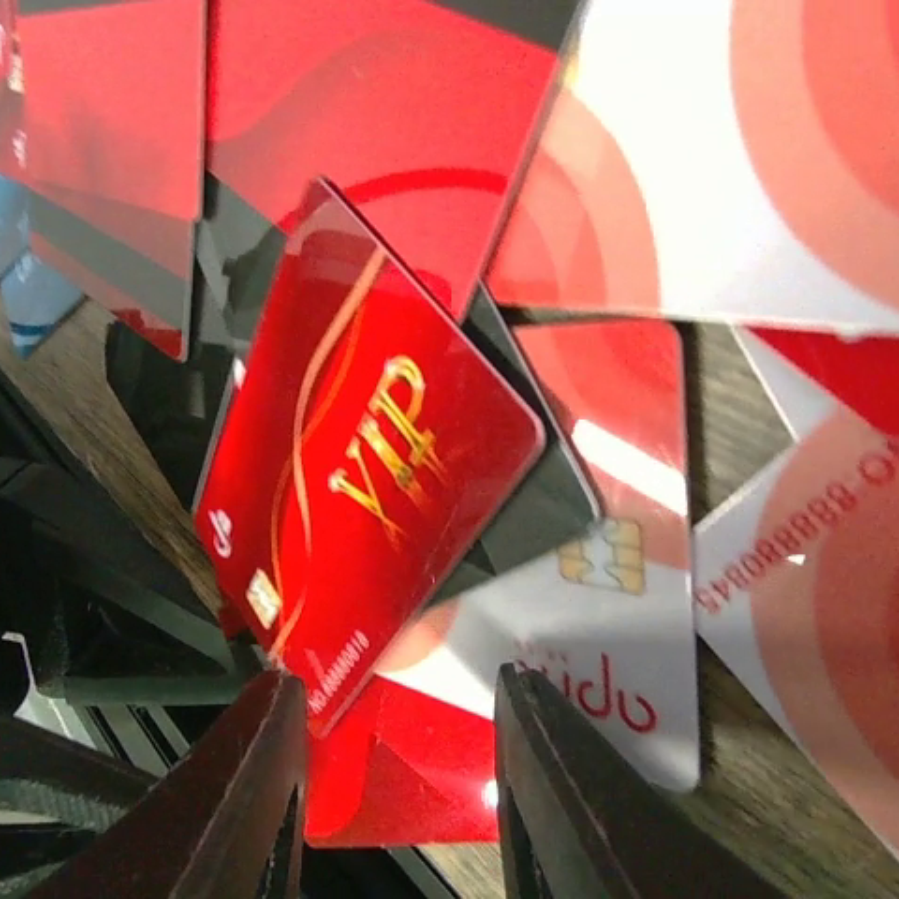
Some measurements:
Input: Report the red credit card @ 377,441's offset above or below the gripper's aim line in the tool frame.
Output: 27 millimeters up.
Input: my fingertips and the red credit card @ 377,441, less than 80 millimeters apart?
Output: Yes.
